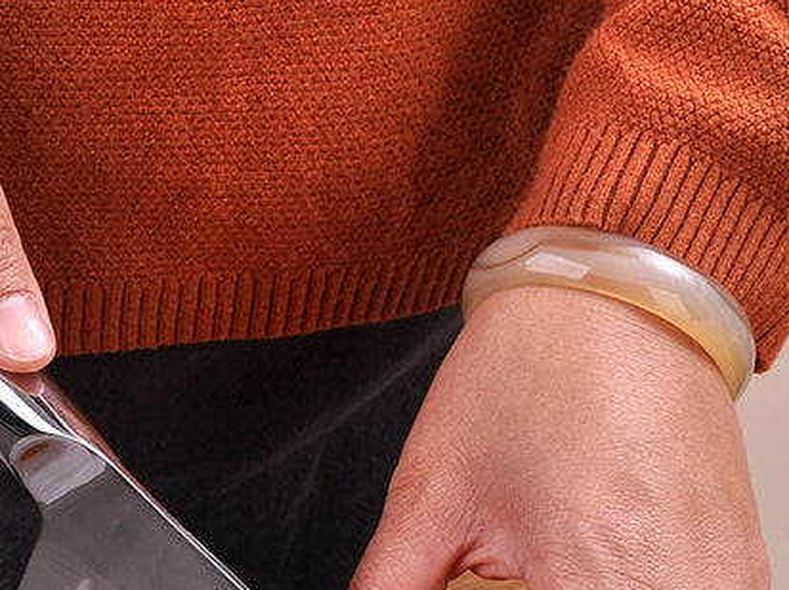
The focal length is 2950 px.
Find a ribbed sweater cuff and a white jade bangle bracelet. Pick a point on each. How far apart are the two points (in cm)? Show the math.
Ribbed sweater cuff: pixel (688, 220), depth ≈ 74.0 cm
White jade bangle bracelet: pixel (623, 285), depth ≈ 74.0 cm
Gap across the image ≈ 2.3 cm
Depth gap = 74.0 − 74.0 = 0.0 cm
Distance = √(gap across the image² + depth gap²) = √(2.3² + 0.0²) = 2.3 cm
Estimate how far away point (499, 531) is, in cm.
74.1
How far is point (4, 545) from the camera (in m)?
0.90
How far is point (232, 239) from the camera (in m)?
0.81
